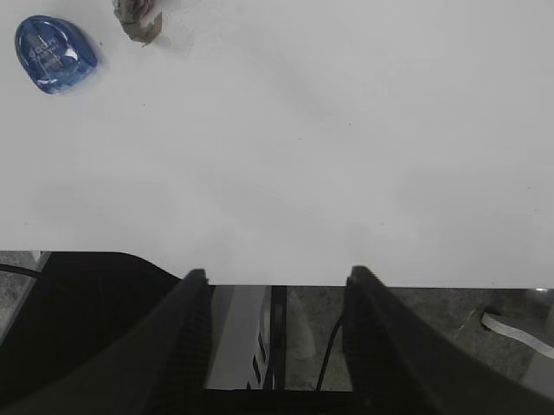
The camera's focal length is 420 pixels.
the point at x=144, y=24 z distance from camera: 253 mm
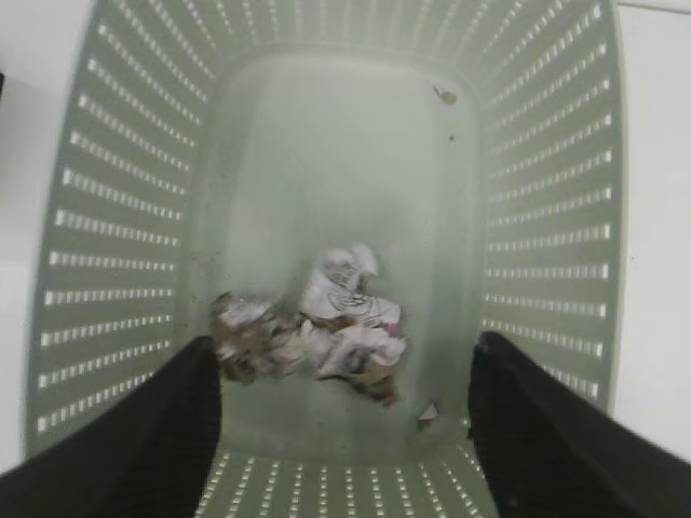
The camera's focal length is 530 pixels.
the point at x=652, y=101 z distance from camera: 248 mm
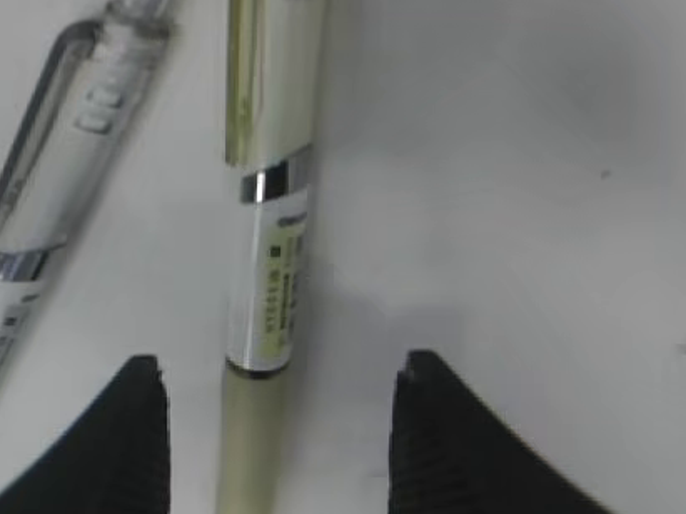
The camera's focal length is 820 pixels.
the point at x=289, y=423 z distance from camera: 162 mm
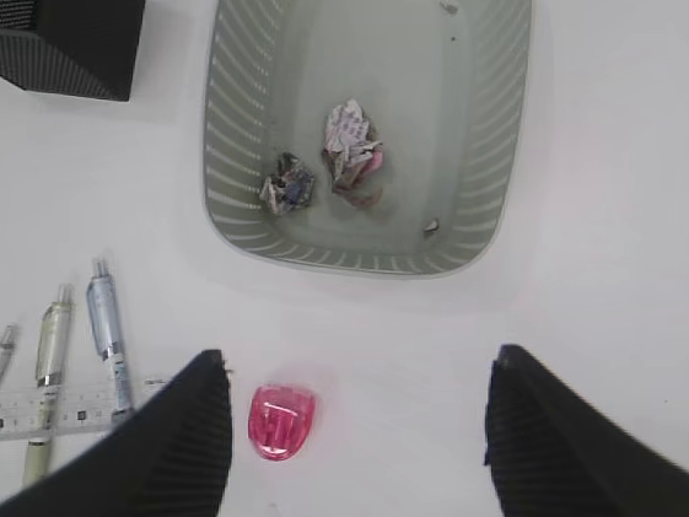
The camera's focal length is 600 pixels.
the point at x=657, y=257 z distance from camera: 370 mm
